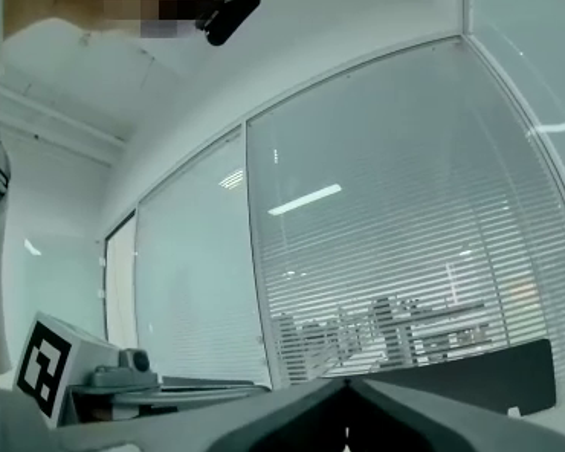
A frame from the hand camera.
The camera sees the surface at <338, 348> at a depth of 0.73 m.
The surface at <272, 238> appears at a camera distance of 1.02 m.
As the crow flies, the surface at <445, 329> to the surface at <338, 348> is 0.38 m.
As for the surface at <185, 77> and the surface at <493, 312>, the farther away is the surface at <185, 77>.
